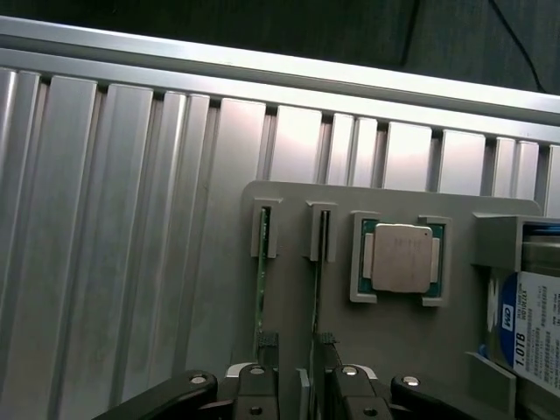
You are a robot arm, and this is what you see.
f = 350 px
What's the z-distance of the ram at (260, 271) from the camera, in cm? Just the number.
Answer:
20.3
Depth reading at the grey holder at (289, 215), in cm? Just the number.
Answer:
23.3
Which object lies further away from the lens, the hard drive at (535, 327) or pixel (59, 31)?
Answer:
pixel (59, 31)
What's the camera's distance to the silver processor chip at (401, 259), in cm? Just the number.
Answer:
21.9
